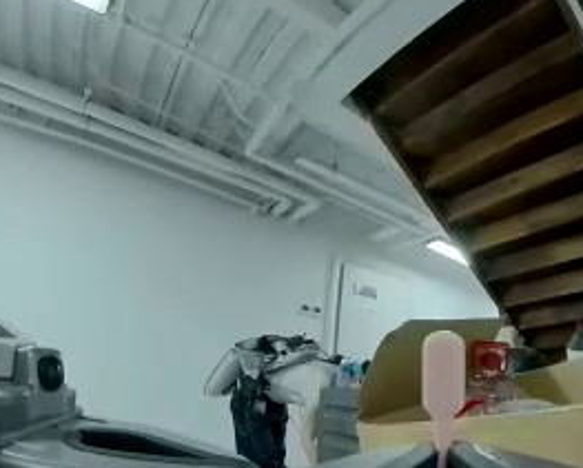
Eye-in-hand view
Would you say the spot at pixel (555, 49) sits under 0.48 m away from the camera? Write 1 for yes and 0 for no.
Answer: 0
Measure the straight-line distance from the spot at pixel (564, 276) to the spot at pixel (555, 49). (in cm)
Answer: 140.9
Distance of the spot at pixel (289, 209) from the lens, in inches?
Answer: 117.9
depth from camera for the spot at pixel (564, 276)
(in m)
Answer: 1.651
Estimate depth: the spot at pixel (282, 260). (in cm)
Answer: 305.1
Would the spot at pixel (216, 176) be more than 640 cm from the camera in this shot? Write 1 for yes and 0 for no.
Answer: 0
